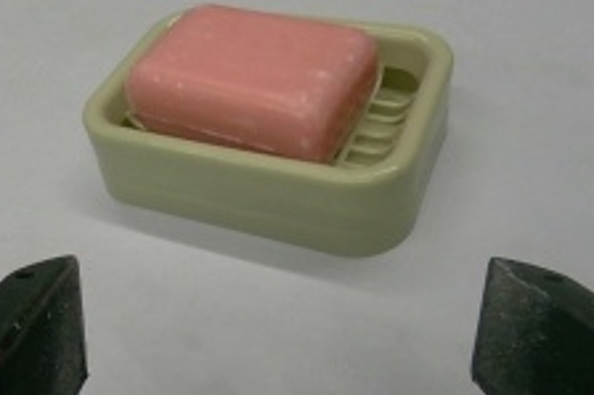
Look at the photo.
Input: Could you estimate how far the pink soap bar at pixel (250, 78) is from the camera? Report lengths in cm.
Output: 18.7 centimetres from the camera.
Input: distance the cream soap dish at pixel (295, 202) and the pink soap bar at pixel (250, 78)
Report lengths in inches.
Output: It's about 1.7 inches.
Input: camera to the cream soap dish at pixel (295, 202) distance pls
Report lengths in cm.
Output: I'd say 18.3 centimetres.
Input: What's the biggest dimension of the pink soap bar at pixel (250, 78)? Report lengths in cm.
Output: About 8.0 centimetres, I think.
